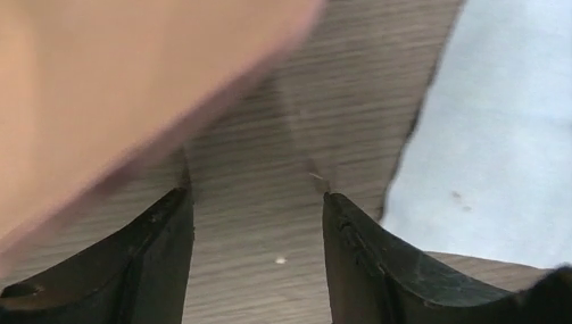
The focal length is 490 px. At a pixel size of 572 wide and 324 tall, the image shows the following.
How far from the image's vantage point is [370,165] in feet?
0.501

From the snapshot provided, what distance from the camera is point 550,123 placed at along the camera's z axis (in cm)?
15.4

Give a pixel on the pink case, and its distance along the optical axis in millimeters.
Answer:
(9, 41), 120 millimeters

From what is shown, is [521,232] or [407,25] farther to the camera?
[521,232]

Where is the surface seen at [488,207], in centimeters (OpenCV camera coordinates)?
(6.7, 1.5, 16.5)

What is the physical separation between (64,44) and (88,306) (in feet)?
0.265

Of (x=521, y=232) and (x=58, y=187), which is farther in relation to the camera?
(x=521, y=232)

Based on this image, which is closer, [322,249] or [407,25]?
[407,25]

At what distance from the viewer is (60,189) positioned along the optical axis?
0.139m

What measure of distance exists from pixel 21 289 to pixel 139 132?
65mm

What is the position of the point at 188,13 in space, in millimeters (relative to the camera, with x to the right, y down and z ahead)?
(-25, -38, 124)

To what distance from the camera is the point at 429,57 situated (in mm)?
139

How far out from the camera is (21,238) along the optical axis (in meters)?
0.146

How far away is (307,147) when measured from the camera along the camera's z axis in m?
0.147

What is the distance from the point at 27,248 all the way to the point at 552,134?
6.59 inches

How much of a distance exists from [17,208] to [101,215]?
2.4 cm

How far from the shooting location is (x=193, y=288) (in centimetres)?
16.6

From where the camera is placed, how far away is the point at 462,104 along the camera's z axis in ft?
0.482
